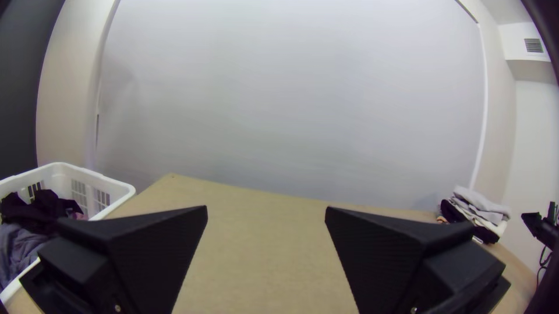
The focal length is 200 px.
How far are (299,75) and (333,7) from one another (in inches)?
11.68

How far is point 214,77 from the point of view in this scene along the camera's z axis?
22.40 inches

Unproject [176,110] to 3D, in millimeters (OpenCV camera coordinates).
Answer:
(-286, -163, 585)

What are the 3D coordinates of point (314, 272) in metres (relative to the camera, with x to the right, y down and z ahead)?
(0.075, 0.171, 0.268)

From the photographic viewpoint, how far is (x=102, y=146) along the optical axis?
58.5cm

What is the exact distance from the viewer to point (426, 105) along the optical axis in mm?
604

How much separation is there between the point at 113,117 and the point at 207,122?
376 mm

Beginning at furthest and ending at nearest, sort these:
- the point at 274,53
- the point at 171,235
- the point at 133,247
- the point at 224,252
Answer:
the point at 274,53 → the point at 224,252 → the point at 171,235 → the point at 133,247

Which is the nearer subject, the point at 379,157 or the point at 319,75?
the point at 319,75

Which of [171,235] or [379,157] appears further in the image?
[379,157]

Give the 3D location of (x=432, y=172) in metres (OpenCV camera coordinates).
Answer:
(0.747, 0.054, 0.669)

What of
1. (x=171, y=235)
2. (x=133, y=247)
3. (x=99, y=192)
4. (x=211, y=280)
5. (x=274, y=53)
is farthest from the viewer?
(x=274, y=53)

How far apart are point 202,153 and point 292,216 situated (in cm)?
35.5

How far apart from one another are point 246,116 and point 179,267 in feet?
1.86

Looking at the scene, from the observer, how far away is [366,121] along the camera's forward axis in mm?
618

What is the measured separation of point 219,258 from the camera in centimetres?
26.8

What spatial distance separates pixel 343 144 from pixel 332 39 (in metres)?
0.36

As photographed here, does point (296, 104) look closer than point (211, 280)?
No

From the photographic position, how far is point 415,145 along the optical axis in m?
0.64

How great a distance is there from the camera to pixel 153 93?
1.846 ft

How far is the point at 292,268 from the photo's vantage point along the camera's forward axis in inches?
10.73

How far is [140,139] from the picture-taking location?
23.47 inches

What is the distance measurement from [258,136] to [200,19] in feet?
1.46
